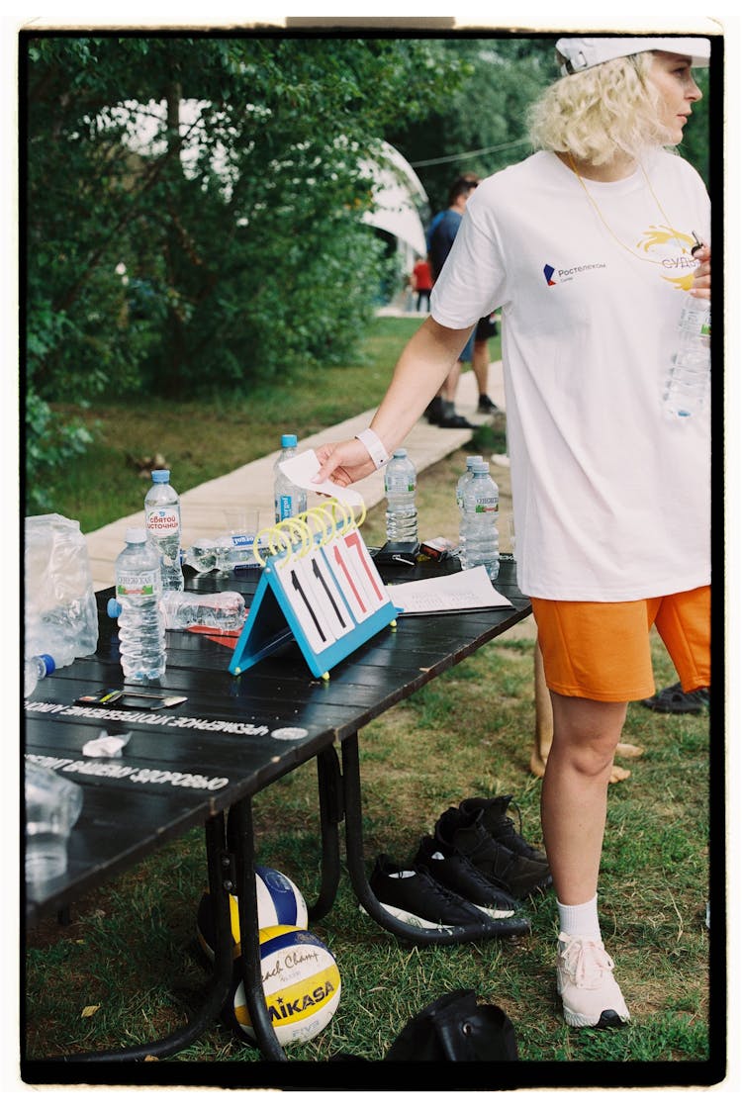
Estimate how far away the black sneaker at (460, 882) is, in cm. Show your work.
Edge pixels: (418, 849), (516, 916)
Physical span across the view: about 34.3 cm
Span in pixels = sqrt((516 - 418)^2 + (916 - 849)^2) = 119 px
Focal length: about 1210 px
Depth = focal length * physical span / span in pixels = 1210 * 34.3 / 119 = 348.8 cm
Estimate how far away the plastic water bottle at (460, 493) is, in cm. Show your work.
Edge pixels: (482, 456), (462, 566)
Physical span across the view: about 36.4 cm
Span in pixels = sqrt((482 - 462)^2 + (566 - 456)^2) = 112 px
Depth = focal length * physical span / span in pixels = 1210 * 36.4 / 112 = 393.2 cm
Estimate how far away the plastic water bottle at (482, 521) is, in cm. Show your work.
Edge pixels: (487, 463), (487, 573)
Physical span across the view: about 34.6 cm
Span in pixels = 573 - 463 = 110 px
Depth = focal length * physical span / span in pixels = 1210 * 34.6 / 110 = 380.6 cm
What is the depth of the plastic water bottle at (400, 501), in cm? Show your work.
Edge pixels: (400, 449), (403, 543)
Physical span across the view: about 31.9 cm
Span in pixels = sqrt((403 - 400)^2 + (543 - 449)^2) = 94 px
Depth = focal length * physical span / span in pixels = 1210 * 31.9 / 94 = 410.6 cm
